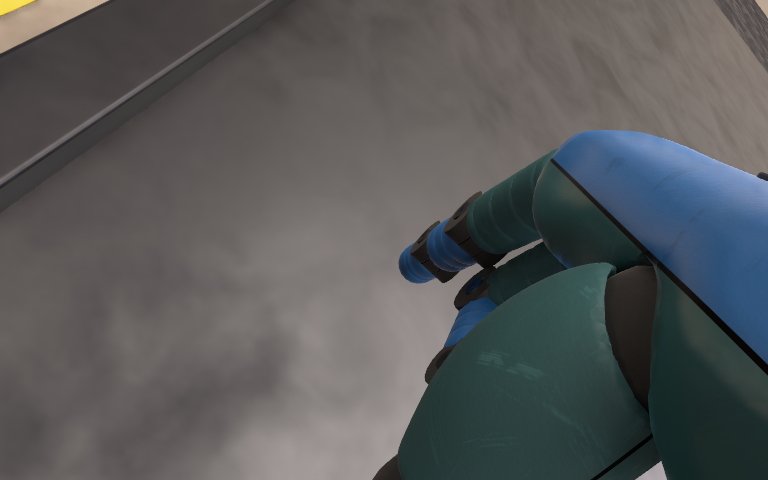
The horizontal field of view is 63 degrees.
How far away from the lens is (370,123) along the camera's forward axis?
312mm

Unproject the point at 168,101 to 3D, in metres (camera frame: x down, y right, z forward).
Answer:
(-0.052, -0.081, 0.237)

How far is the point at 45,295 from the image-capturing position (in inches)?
7.09

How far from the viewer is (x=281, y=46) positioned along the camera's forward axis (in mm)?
293

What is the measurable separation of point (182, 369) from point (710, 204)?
162mm

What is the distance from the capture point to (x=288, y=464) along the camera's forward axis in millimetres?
206

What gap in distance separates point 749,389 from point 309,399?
0.584 feet

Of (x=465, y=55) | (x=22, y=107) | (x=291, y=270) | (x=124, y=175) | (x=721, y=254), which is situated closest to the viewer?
(x=721, y=254)

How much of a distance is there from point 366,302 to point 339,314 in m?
0.016

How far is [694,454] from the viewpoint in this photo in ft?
0.217

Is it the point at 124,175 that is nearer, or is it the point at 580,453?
the point at 580,453

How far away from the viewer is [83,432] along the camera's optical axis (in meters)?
0.171

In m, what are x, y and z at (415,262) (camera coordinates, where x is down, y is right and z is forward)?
(0.007, 0.010, 0.203)

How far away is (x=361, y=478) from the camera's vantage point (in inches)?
8.72

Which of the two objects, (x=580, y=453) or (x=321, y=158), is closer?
(x=580, y=453)

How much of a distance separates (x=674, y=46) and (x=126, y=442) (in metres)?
0.780

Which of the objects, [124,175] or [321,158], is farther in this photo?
[321,158]

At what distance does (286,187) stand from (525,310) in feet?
0.599

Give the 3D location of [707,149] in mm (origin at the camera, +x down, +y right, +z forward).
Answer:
(-96, 343, 667)

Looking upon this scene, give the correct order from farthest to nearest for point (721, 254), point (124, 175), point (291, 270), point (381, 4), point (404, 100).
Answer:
point (381, 4), point (404, 100), point (291, 270), point (124, 175), point (721, 254)

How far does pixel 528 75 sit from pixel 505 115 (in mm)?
68

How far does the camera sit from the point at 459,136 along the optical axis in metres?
0.360

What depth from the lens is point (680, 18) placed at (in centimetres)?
84.8
